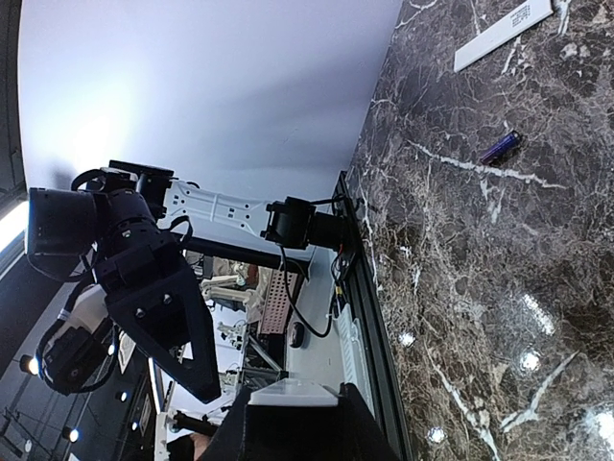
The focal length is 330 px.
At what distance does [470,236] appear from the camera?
0.816ft

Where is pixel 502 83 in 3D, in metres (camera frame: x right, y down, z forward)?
(0.176, -0.127, 0.225)

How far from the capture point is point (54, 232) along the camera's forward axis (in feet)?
0.69

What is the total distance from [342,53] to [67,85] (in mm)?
676

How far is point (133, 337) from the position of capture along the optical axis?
0.604 feet

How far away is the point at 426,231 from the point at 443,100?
6.01 inches

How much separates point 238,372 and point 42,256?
3393 millimetres

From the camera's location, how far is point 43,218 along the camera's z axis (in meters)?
0.20

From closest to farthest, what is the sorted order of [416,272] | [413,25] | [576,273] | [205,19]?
[576,273], [416,272], [413,25], [205,19]

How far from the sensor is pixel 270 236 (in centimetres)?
56.4

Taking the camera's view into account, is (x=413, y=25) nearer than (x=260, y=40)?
Yes

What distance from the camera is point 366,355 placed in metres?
0.40

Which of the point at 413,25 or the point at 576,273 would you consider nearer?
the point at 576,273

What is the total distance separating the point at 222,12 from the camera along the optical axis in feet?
1.87

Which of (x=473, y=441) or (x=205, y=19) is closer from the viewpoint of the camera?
(x=473, y=441)

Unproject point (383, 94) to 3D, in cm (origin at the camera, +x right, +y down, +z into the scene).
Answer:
(15.8, -25.3, 56.0)

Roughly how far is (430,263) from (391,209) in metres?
0.14

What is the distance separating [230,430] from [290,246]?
50.4 cm

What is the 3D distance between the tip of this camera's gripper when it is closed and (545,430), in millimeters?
152

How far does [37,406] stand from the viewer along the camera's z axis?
9.027 ft

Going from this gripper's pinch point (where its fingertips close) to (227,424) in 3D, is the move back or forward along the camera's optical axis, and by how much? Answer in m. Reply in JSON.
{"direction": "back", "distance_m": 0.025}

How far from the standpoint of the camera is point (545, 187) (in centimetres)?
17.1

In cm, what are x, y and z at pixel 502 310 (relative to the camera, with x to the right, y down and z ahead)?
(14.1, 5.5, 19.2)

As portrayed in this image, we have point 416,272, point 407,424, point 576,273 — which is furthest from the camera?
point 416,272

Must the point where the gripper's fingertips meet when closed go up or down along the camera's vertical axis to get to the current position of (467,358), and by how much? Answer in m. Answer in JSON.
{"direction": "down", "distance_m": 0.044}

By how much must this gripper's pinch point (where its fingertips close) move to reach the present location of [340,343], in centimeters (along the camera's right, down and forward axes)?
(6.7, 12.6, 40.8)

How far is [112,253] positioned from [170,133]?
55.9 cm
